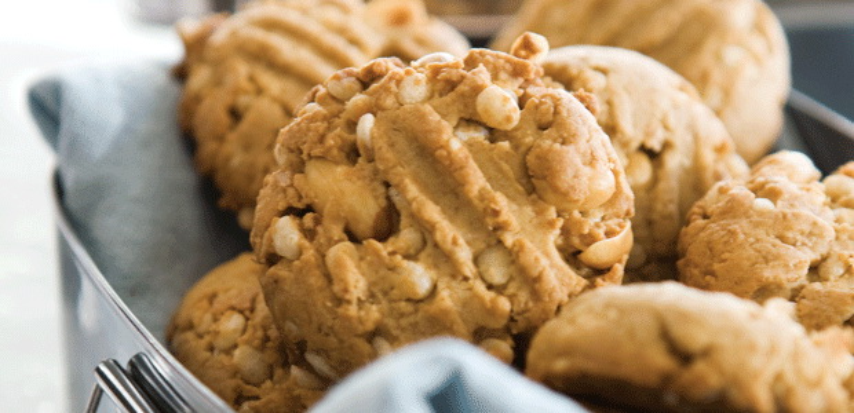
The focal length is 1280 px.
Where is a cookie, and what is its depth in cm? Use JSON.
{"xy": [435, 207], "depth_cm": 21.0}
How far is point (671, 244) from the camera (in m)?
0.25
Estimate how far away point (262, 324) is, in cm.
24.0
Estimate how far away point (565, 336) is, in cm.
18.5
